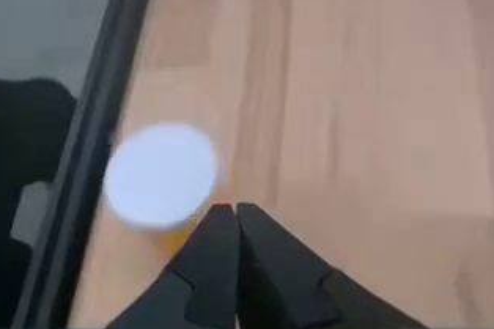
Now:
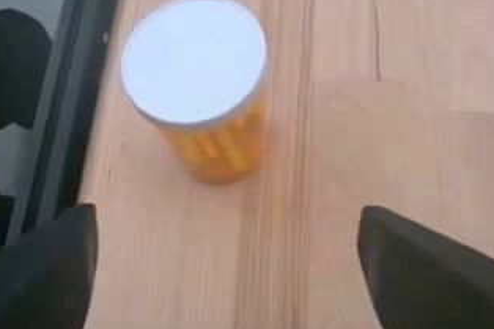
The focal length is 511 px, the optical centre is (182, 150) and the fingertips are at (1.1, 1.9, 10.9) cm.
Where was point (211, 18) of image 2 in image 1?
[176, 146]
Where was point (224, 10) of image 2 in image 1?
[187, 138]
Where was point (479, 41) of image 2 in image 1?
[420, 152]
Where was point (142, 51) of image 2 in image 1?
[122, 169]
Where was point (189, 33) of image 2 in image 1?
[159, 156]
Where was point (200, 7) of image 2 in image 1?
[170, 134]
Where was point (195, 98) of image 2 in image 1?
[160, 208]
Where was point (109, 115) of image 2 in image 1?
[108, 205]
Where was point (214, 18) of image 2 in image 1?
[178, 146]
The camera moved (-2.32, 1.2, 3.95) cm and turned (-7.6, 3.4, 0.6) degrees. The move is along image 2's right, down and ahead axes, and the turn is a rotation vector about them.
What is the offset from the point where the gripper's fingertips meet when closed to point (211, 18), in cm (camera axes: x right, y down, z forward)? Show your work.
Match in image 1: (176, 146)
Lens distortion: small
With the camera's turn undone = (176, 146) rotated by (7.6, -3.4, -0.6) degrees = (145, 78)
Disparity in x = 145 - 211 = -66 px
Pixels from centre = 145 - 182 = -37 px
Depth = (focal length * move right - pixels from centre * move ahead) / disparity = (511 * (-2.32) - (-37) * 3.95) / (-66) = (-1185.52 - (-146.15)) / (-66) = -1039.37 / (-66) = 15.7 cm
Right of the camera = (x - centre x) * depth / focal length = (211 - 182) * 15.7 / 511 = 0.9 cm
Down from the camera = (y - centre y) * depth / focal length = (18 - 150) * 15.7 / 511 = -4.1 cm
From the fingertips = (right, down, depth) - fingertips = (0.9, -4.1, 15.7) - (1.1, 1.9, 10.9) = (-0.2, -6.0, 4.8) cm
If I closed now, would that point be between the fingertips? no
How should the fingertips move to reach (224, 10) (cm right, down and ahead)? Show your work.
Match in image 1: (187, 138)
Lens distortion: small
With the camera's turn undone = (187, 138) rotated by (7.6, -3.4, -0.6) degrees = (156, 70)
Disparity in x = 156 - 224 = -68 px
Pixels from centre = 156 - 182 = -26 px
Depth = (focal length * move right - pixels from centre * move ahead) / disparity = (511 * (-2.32) - (-26) * 3.95) / (-68) = (-1185.52 - (-102.7)) / (-68) = -1082.82 / (-68) = 15.9 cm
Right of the camera = (x - centre x) * depth / focal length = (224 - 182) * 15.9 / 511 = 1.3 cm
Down from the camera = (y - centre y) * depth / focal length = (10 - 150) * 15.9 / 511 = -4.4 cm
From the fingertips = (right, down, depth) - fingertips = (1.3, -4.4, 15.9) - (1.1, 1.9, 10.9) = (0.2, -6.3, 5.0) cm
If I closed now, would that point be between the fingertips? no
